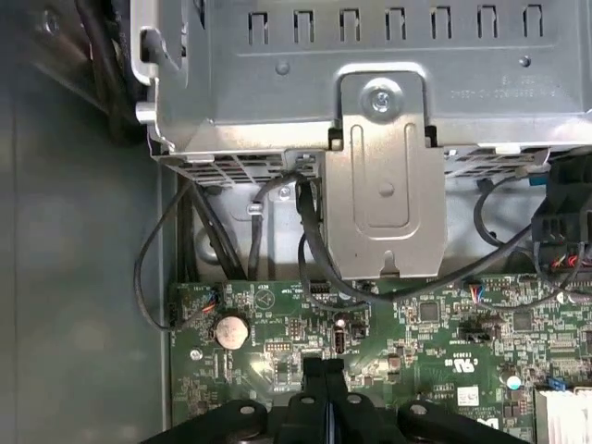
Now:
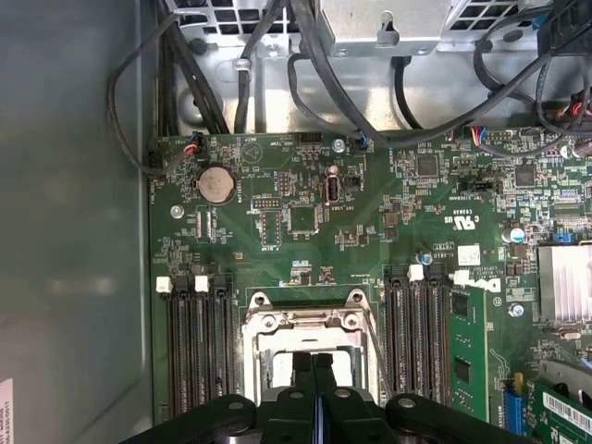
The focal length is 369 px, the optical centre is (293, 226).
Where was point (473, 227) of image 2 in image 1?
[472, 369]
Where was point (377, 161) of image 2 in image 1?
[382, 307]
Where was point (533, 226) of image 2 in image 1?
[530, 368]
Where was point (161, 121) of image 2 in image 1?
[180, 262]
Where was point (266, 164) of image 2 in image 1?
[278, 310]
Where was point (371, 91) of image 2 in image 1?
hidden
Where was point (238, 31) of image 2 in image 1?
[251, 182]
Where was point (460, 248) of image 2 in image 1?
[459, 389]
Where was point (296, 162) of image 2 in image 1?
[306, 308]
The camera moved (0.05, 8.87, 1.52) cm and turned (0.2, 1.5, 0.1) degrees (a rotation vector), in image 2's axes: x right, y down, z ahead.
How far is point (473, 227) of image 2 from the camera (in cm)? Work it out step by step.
Match in image 1: (472, 369)
Lens distortion: small
Corrected for the turn = (472, 369) rotated by (-0.2, -1.5, -0.1) degrees = (461, 368)
Disparity in y = 368 - 227 = 141 px
Pixels from centre = 368 - 226 = 142 px
Depth = (focal length · move down - pixels from centre · move ahead) / disparity = (369 · 8.87 - 142 · 1.52) / 141 = (3273.03 - 215.84) / 141 = 3057.19 / 141 = 21.7 cm
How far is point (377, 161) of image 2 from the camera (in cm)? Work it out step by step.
Match in image 1: (382, 307)
Lens distortion: small
Corrected for the turn = (382, 307) rotated by (-0.2, -1.5, -0.1) degrees = (372, 308)
Disparity in y = 308 - 161 = 147 px
Pixels from centre = 308 - 226 = 82 px
Depth = (focal length · move down - pixels from centre · move ahead) / disparity = (369 · 8.87 - 82 · 1.52) / 147 = (3273.03 - 124.64) / 147 = 3148.39 / 147 = 21.4 cm
